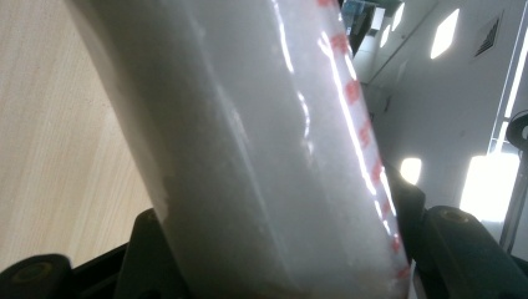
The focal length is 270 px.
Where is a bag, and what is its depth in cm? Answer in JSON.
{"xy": [262, 155], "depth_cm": 5.6}
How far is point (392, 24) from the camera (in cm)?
321.9
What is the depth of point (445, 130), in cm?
249.2
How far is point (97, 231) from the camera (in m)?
0.257
